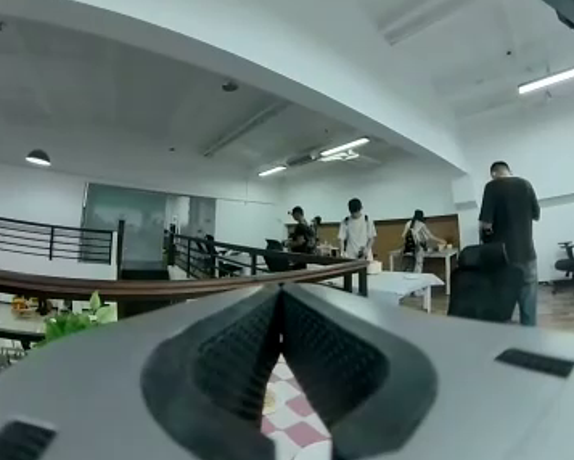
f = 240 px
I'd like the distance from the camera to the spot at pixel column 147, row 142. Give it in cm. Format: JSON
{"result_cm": 526}
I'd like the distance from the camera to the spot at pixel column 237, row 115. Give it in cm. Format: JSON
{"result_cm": 434}
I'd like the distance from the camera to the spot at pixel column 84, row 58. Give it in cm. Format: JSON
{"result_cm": 227}
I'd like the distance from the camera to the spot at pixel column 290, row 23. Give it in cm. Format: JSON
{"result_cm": 129}
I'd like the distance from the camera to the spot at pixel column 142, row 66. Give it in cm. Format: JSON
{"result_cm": 268}
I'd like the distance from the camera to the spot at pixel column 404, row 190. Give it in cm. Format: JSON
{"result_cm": 510}
